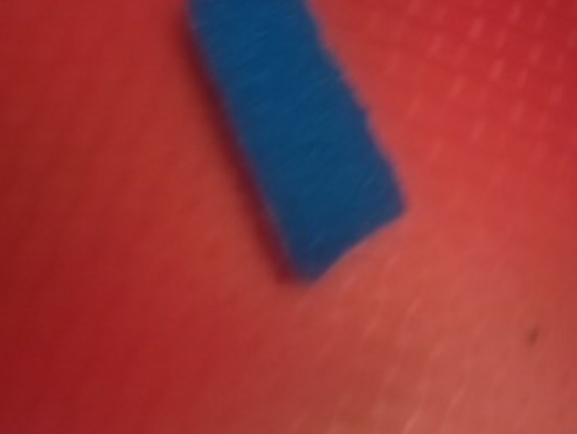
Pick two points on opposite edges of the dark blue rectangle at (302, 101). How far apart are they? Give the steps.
Actual size ≈ 3.0 cm
Opposite edges: (233, 135), (345, 81)
Apparent size = √((345 − 233)² + (135 − 81)²) = 124 px
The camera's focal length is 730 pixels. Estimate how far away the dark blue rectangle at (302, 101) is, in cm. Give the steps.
Depth = focal length × actual size ÷ apparent size = 730 × 3.0 ÷ 124 = 17.7 cm
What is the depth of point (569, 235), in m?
0.185
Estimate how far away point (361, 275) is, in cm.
17.8
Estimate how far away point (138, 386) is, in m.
0.169
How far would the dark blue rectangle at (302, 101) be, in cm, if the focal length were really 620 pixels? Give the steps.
Depth = focal length × actual size ÷ apparent size = 620 × 3.0 ÷ 124 = 15.0 cm
